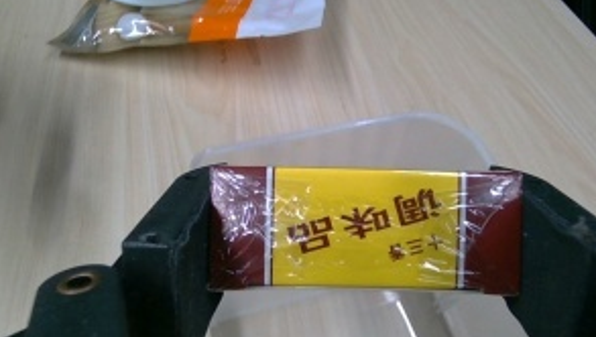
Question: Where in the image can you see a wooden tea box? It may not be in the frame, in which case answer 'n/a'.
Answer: n/a

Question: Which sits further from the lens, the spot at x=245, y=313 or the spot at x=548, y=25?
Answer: the spot at x=548, y=25

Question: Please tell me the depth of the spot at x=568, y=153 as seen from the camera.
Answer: 316 mm

